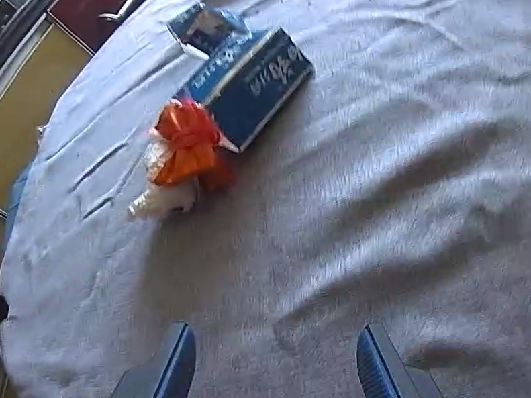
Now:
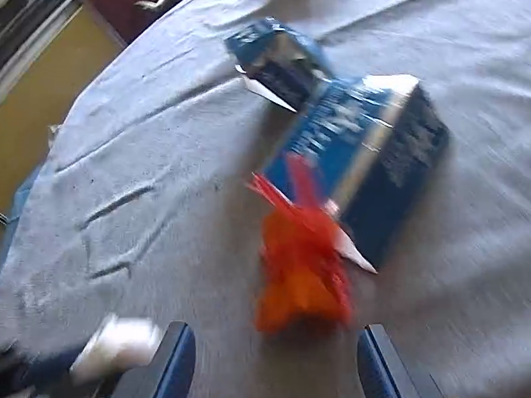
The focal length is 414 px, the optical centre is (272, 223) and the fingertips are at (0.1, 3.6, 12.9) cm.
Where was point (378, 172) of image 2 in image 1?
[244, 85]
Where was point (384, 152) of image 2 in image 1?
[249, 72]
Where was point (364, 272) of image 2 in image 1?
[236, 154]
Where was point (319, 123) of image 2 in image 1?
[213, 62]
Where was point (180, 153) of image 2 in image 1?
[144, 116]
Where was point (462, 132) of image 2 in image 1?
[334, 50]
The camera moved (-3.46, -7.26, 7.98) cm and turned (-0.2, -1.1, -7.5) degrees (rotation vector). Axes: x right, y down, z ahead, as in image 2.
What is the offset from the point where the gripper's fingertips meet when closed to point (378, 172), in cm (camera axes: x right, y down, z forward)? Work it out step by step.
Same point in image 1: (244, 85)
Lens distortion: too large to triangulate
Depth ≈ 17.9 cm
Right of the camera ≈ 4.7 cm
Down from the camera ≈ -2.3 cm
From the fingertips = (right, down, depth) - fingertips = (4.7, -2.3, 17.9) - (0.1, 3.6, 12.9) = (4.6, -5.9, 5.0) cm
Would the fingertips close on that exact spot? no
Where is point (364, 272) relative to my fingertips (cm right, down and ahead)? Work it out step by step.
Same point in image 1: (236, 154)
Lens distortion: small
Corrected for the turn = (236, 154) rotated by (0.2, 1.1, 7.5) degrees = (253, 149)
Disparity in y = 149 - 272 = -123 px
Pixels from centre = 149 - 223 = -74 px
Depth = (focal length · move down - pixels from centre · move ahead) / disparity = (414 · (-7.26) - (-74) · 7.98) / (-123) = (-3005.64 - (-590.52)) / (-123) = -2415.12 / (-123) = 19.6 cm
Right of the camera = (x - centre x) · depth / focal length = (364 - 272) · 19.6 / 414 = 4.4 cm
Down from the camera = (y - centre y) · depth / focal length = (272 - 223) · 19.6 / 414 = 2.3 cm
From the fingertips = (right, down, depth) - fingertips = (4.4, 2.3, 19.6) - (0.1, 3.6, 12.9) = (4.3, -1.3, 6.7) cm
Would the fingertips close on that exact spot? no
